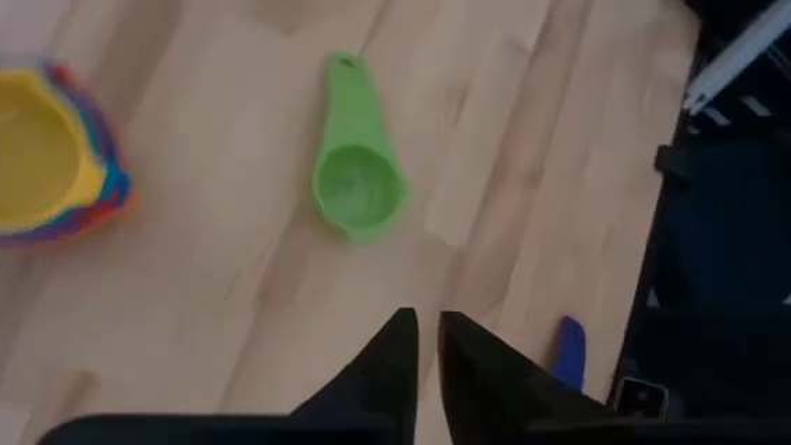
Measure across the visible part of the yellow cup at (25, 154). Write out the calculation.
Physical size ≈ 6.7 cm
Edge pixels: (25, 70), (25, 230)
Apparent size = 230 − 70 = 160 px
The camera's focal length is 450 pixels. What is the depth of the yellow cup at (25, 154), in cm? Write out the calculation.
Depth = focal length × physical size ÷ apparent size = 450 × 6.7 ÷ 160 = 18.8 cm
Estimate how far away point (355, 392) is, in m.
0.065
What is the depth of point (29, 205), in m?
0.208
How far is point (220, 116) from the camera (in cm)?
28.6
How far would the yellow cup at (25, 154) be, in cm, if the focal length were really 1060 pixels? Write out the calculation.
Depth = focal length × physical size ÷ apparent size = 1060 × 6.7 ÷ 160 = 44.4 cm
